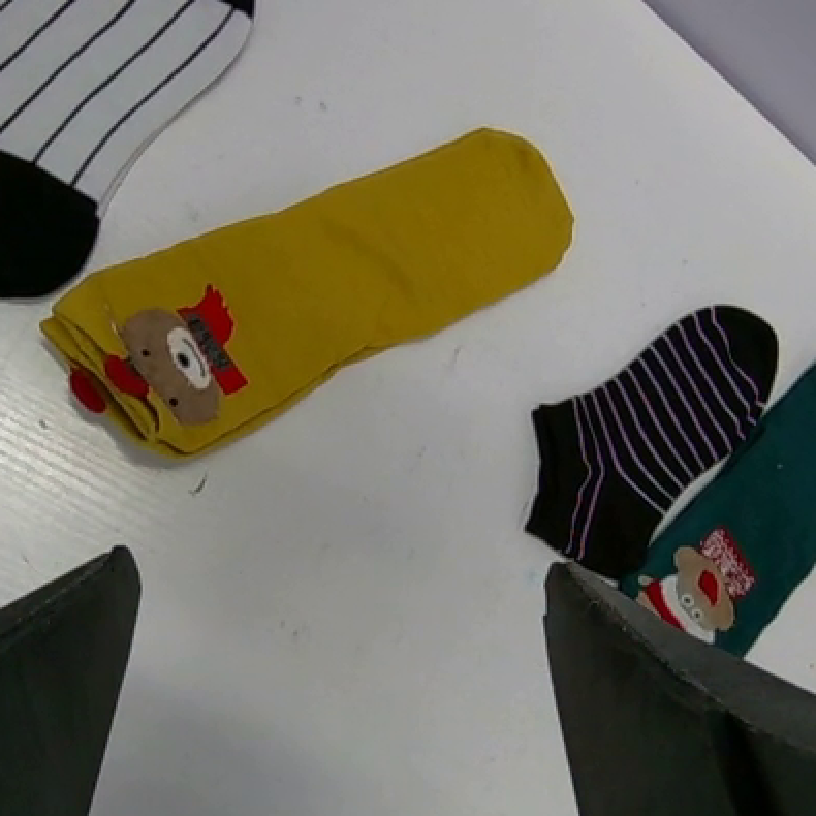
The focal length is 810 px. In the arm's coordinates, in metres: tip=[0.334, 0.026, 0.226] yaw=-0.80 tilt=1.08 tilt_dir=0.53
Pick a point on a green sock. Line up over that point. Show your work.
Green sock: at (726, 567)
Going straight down, the gripper lands at: (153, 586)
Error right in the image ≈ 0.312 m
Error up in the image ≈ 0.017 m
Image right, in the arm's axes = (cos(yaw), sin(yaw)) = (cos(-0.80), sin(-0.80)) = (0.697, -0.717)
Image up, in the arm's axes = (-sin(yaw), cos(yaw)) = (0.717, 0.697)
Move = error right × image right + error up × image up = 0.312 × (0.697, -0.717) + 0.017 × (0.717, 0.697) = (0.230, -0.212) m
Target = tip + move = (0.334, 0.026) + (0.230, -0.212) = (0.564, -0.186) m
Distance to move = √(0.230² + (-0.212)²) = 0.313 m
Lined up to begin with (within 0.02 m)? 0.313 ≥ 0.02, so no
